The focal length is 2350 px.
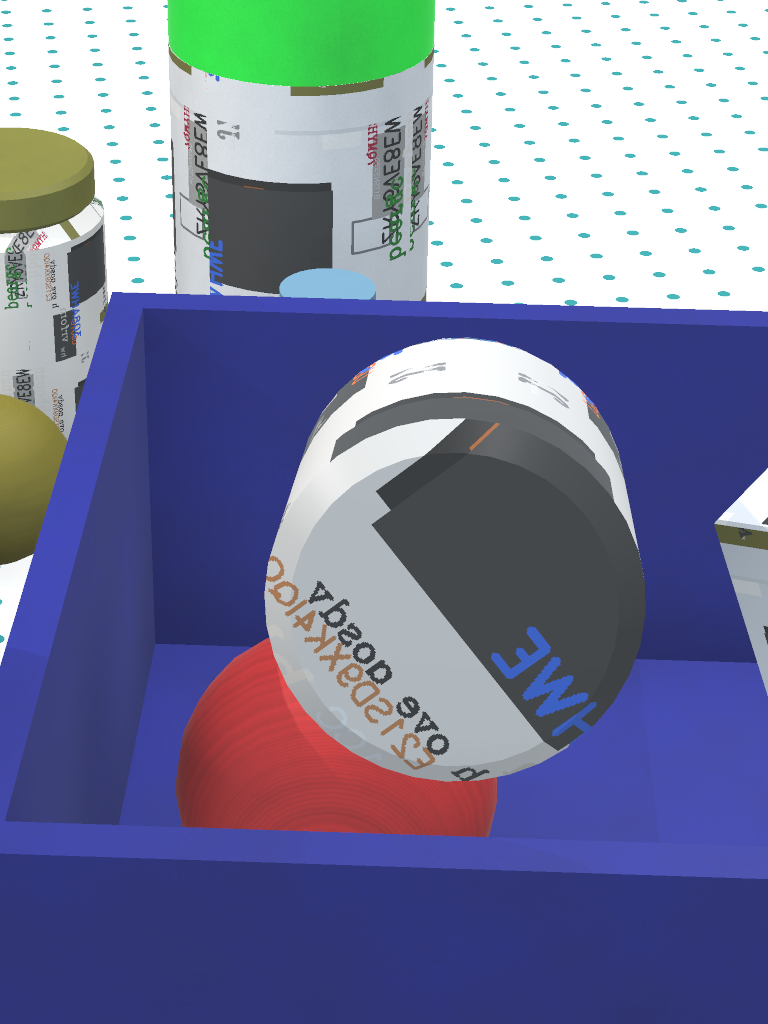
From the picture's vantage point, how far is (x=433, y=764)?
0.513 meters

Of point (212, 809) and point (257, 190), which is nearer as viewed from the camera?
point (212, 809)

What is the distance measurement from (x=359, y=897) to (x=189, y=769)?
0.132m

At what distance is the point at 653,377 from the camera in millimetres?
688

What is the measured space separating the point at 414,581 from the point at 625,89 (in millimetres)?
729

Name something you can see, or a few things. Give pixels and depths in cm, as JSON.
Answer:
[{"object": "jar", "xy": [457, 564], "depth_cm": 50.1}]

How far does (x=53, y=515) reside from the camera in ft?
1.902

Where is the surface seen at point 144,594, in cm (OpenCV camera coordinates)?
(-7.2, 2.5, 70.7)

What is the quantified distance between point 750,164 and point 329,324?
1.549 feet

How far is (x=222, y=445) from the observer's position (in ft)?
2.310

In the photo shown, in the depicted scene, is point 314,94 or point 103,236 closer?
point 314,94

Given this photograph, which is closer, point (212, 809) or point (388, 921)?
point (388, 921)

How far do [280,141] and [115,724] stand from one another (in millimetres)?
209

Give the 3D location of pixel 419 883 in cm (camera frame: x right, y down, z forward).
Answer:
(0.7, 7.4, 46.7)

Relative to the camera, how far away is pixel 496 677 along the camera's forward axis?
507 mm

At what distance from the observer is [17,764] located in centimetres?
49.2

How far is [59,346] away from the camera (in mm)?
823

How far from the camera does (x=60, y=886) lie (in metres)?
0.471
